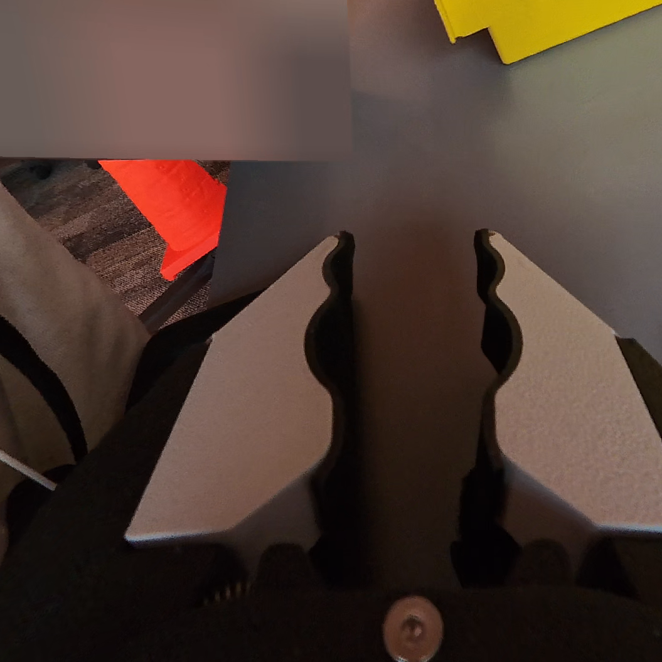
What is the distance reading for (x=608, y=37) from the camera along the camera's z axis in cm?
19.8

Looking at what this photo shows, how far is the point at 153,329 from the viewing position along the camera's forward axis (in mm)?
1467

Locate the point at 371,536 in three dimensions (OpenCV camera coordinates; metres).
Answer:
(0.015, 0.062, 0.165)

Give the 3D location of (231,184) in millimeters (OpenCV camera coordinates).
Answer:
(-55, -89, 305)

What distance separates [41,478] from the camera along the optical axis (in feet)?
0.65

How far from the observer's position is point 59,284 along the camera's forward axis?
0.779ft

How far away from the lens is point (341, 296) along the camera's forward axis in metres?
0.14

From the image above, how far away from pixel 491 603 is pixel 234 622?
2.6 cm

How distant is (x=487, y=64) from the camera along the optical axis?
0.23 metres

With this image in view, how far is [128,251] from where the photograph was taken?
5.907 ft

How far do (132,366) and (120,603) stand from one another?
198 mm

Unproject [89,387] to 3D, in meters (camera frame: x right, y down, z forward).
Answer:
(-0.094, 0.020, 0.233)

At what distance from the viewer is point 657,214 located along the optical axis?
0.502 feet

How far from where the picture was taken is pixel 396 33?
0.29 meters
